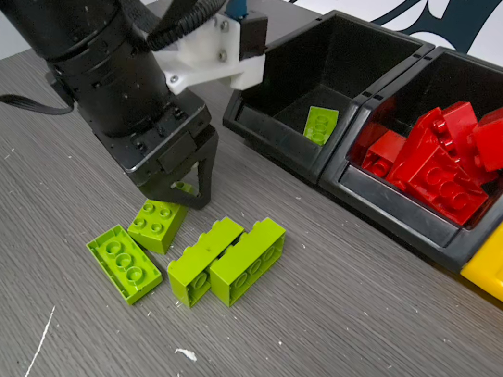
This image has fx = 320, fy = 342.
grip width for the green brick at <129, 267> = 3.2cm
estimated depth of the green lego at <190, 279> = 22.7cm
